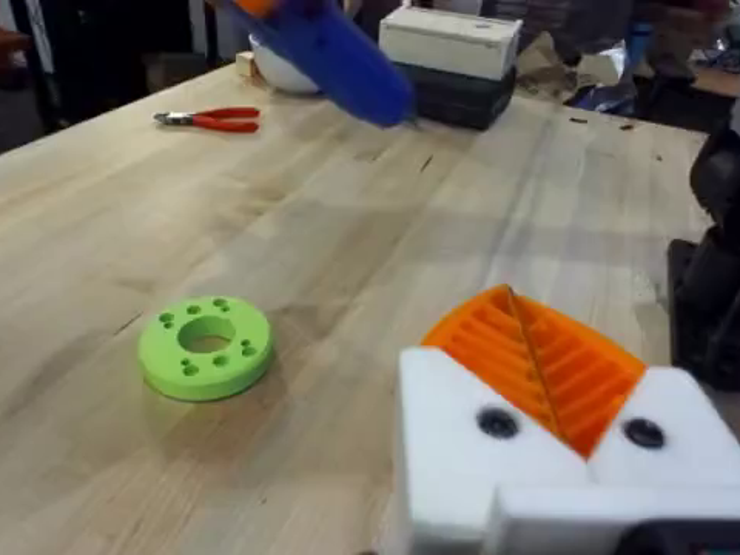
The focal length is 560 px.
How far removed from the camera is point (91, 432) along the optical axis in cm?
33.6

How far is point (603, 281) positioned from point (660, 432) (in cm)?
42.8

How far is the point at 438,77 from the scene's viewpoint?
31.35 inches

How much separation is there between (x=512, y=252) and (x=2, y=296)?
432mm

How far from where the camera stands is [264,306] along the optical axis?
444 millimetres

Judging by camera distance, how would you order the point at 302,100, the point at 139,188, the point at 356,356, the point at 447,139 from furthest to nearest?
1. the point at 302,100
2. the point at 447,139
3. the point at 139,188
4. the point at 356,356

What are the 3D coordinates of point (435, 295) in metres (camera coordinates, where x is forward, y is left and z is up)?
(0.472, -0.055, -0.015)

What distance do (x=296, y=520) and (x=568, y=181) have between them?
528mm

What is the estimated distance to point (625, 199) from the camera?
64.4cm

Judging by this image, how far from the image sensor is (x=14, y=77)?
331.3 centimetres

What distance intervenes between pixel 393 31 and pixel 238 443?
2.187ft

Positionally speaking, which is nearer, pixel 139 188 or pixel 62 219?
pixel 62 219

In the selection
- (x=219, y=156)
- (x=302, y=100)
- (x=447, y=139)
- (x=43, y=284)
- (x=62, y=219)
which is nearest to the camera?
(x=43, y=284)

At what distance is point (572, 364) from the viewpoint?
0.457ft

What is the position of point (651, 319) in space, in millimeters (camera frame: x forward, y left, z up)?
(466, -235, -35)

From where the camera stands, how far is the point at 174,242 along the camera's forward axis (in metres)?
0.51

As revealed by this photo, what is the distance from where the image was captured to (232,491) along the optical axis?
12.26 inches

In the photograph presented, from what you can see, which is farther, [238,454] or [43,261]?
[43,261]

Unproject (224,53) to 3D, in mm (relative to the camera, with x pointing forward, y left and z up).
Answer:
(2769, 713, 1099)

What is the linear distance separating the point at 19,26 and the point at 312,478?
2.94m

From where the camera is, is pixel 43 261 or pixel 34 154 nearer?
pixel 43 261

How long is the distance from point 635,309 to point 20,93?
3.59 m

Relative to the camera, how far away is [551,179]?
677mm
